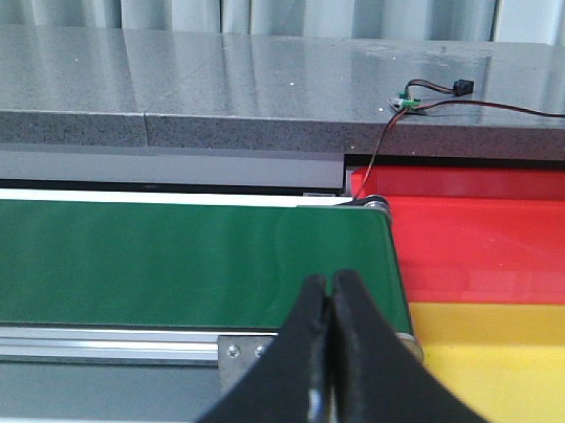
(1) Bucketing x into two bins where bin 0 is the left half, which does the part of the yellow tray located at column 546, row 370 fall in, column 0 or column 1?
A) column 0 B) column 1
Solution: B
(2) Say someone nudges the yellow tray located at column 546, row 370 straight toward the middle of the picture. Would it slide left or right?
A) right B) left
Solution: B
